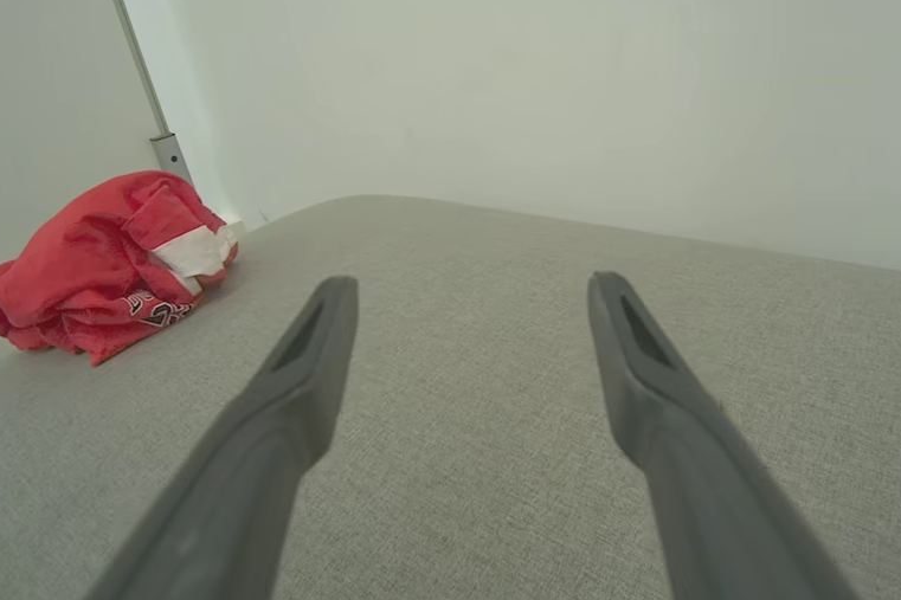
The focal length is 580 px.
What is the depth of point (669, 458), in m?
0.07
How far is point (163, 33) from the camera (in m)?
1.07
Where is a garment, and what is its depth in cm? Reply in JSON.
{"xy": [95, 272], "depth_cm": 40.7}
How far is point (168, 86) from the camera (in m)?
1.10
